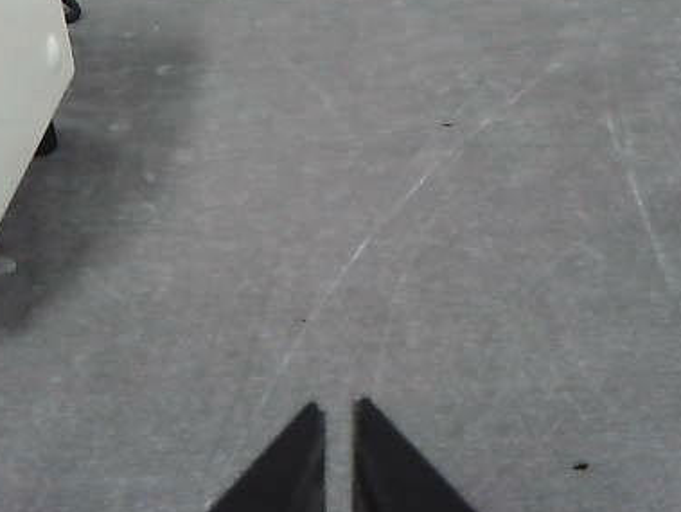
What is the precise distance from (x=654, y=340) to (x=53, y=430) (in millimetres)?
221

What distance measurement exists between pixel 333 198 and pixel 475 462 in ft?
0.550

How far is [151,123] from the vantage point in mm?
459

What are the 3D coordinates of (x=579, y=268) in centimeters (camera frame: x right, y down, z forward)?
(10.3, 0.5, 35.0)

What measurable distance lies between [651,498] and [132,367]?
18.1 cm

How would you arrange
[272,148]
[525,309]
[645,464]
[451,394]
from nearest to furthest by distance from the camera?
[645,464] → [451,394] → [525,309] → [272,148]

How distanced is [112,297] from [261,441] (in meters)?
0.100

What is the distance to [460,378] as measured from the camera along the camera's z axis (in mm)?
295

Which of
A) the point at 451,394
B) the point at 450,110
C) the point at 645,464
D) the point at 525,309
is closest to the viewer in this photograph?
the point at 645,464

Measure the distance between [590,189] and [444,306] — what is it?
12.3 centimetres

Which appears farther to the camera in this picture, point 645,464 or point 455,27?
point 455,27

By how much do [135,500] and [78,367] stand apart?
0.066 meters

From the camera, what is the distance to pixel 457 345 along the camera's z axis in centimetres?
31.0

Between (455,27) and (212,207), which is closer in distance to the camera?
(212,207)

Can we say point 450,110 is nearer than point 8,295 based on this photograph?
No

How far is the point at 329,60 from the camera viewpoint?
1.761 ft

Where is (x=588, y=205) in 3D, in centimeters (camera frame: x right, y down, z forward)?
(12.0, -2.4, 39.2)

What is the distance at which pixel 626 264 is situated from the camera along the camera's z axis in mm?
352

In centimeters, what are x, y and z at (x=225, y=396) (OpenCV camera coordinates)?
(-4.1, 4.9, 28.7)

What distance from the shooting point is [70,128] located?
1.482ft

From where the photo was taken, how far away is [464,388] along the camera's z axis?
0.291 metres

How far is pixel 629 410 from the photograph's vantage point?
0.284 meters

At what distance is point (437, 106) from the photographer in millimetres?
480
